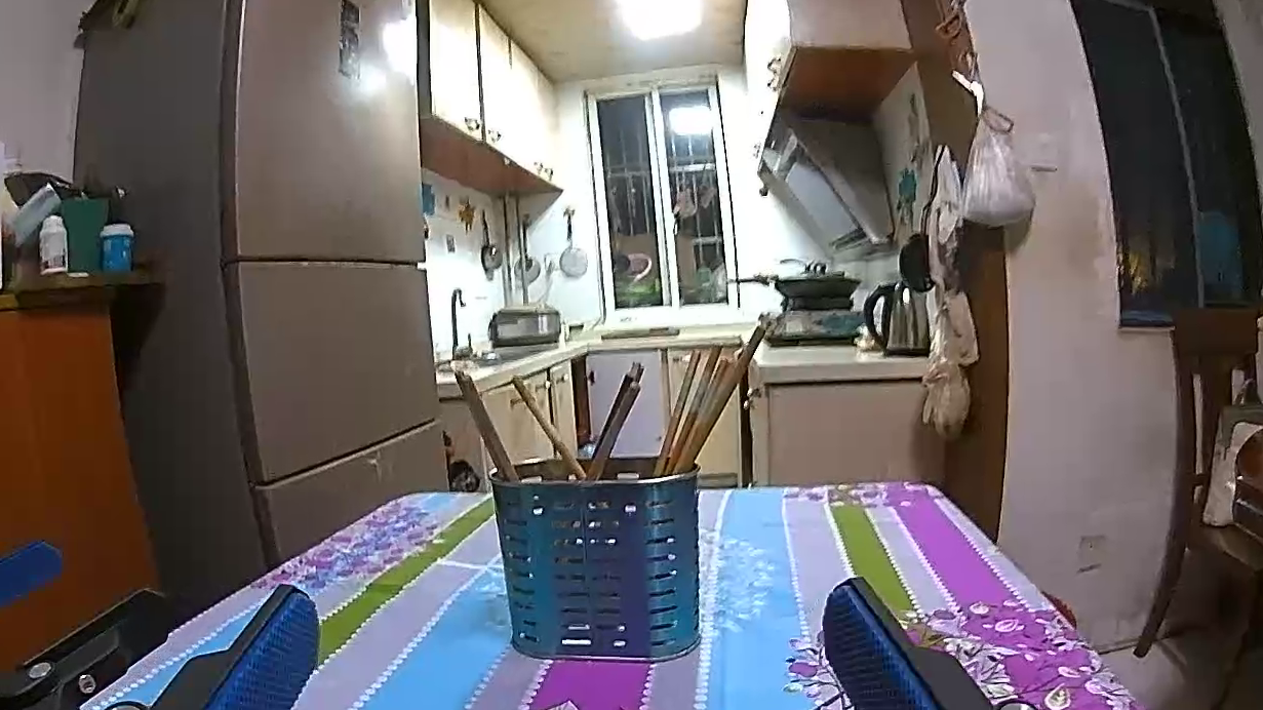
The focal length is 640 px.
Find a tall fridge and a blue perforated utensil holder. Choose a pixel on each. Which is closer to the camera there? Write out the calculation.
Tall fridge: pixel (248, 112), depth ≈ 83.4 cm
Blue perforated utensil holder: pixel (596, 556), depth ≈ 43.3 cm
Depths: 43.3 < 83.4
Answer: blue perforated utensil holder
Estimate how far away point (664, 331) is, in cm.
333.8
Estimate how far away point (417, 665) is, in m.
0.449
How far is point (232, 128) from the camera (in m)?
0.816
